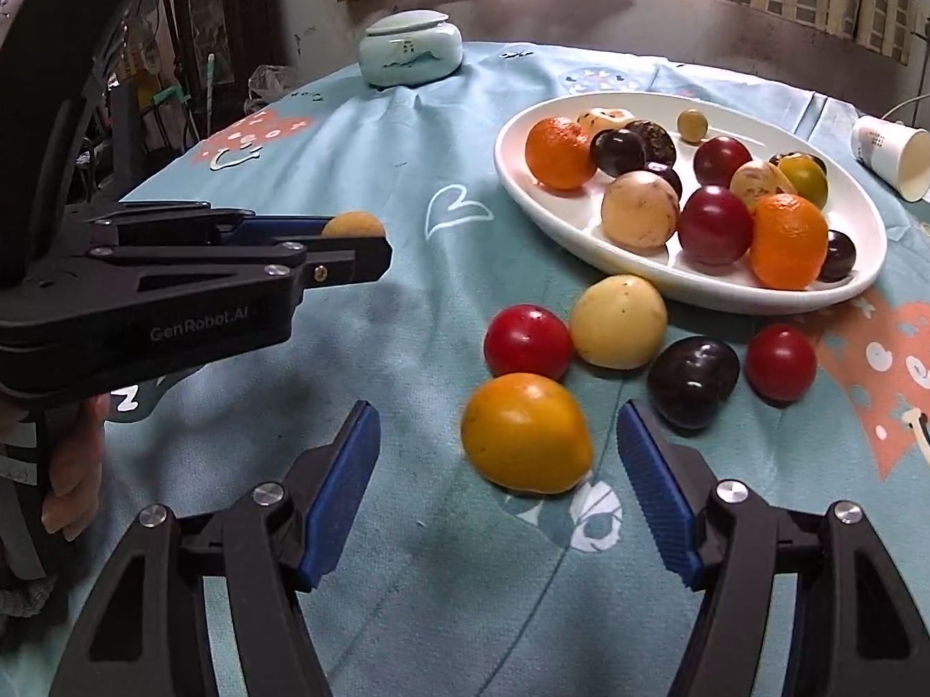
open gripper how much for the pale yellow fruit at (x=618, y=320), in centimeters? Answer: 4 cm
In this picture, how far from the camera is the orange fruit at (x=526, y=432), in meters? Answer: 0.12 m
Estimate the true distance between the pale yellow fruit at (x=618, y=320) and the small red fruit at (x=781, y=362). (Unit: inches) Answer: 3 in
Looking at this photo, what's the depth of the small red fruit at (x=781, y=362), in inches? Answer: 5 in
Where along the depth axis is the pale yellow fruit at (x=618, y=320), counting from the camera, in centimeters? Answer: 15 cm
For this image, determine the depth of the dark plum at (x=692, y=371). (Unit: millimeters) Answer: 137 mm
